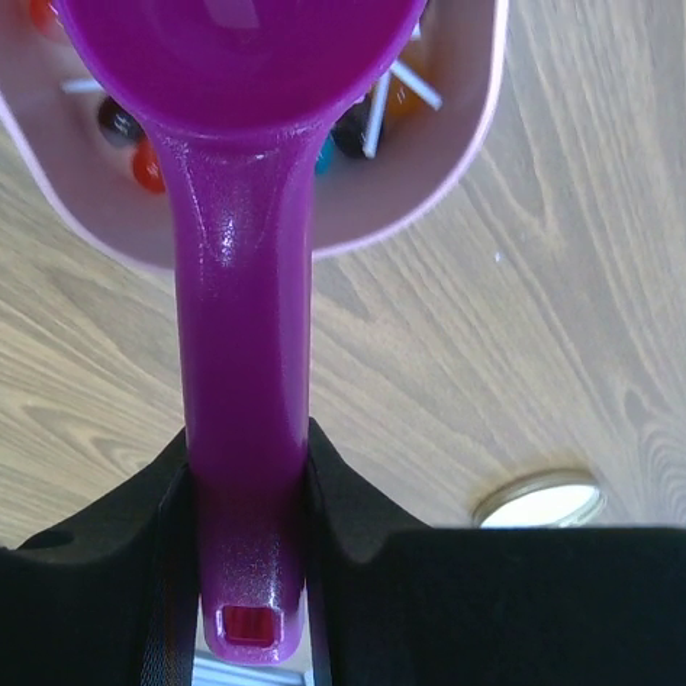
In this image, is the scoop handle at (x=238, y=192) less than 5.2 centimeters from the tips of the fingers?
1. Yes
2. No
2.
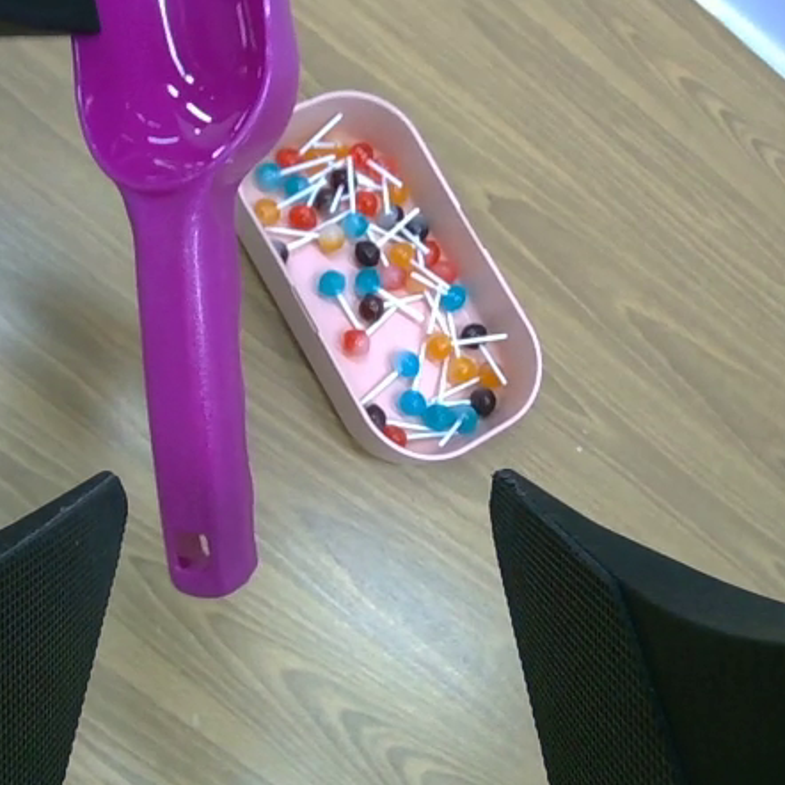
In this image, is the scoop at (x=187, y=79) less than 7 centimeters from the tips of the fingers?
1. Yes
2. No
2.
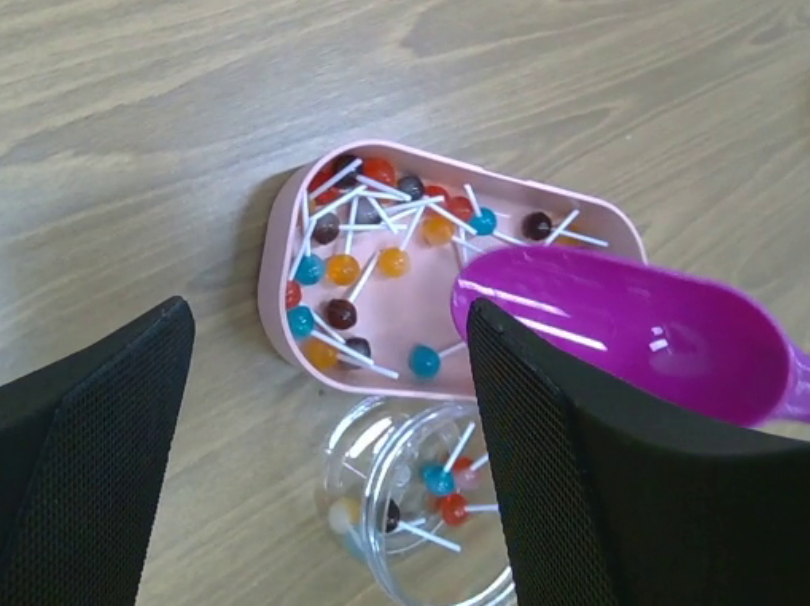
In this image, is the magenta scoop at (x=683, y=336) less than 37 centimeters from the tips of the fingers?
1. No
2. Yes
2.
